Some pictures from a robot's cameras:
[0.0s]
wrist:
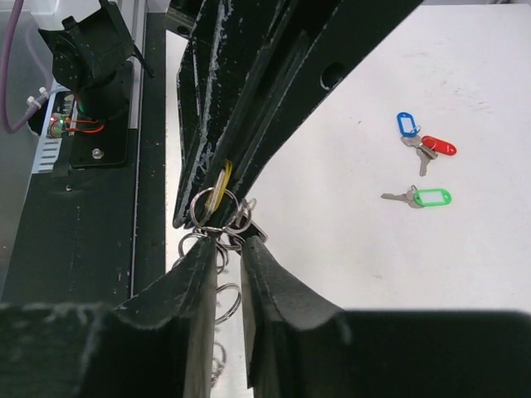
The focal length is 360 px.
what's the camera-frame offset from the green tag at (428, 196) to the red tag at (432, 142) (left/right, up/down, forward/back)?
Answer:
right 2.7 centimeters, up 7.3 centimeters, forward 3.8 centimeters
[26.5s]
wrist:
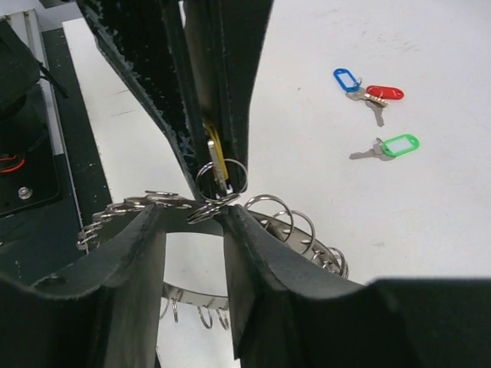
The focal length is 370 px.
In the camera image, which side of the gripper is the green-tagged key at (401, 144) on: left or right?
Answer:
right
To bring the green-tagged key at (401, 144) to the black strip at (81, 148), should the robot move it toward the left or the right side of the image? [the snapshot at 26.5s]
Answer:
left
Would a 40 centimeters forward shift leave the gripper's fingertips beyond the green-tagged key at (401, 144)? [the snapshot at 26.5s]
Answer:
yes
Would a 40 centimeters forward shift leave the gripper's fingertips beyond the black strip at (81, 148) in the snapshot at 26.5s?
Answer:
yes
